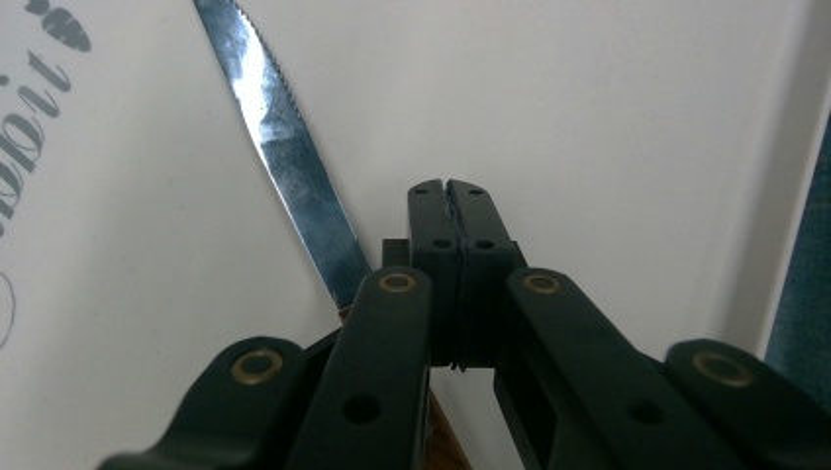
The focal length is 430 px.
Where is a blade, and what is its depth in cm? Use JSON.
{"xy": [279, 132], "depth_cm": 12.1}
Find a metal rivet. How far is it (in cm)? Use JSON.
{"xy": [255, 367], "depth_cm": 6.1}
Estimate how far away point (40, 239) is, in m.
0.113
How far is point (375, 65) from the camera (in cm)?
12.5
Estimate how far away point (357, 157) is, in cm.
12.3
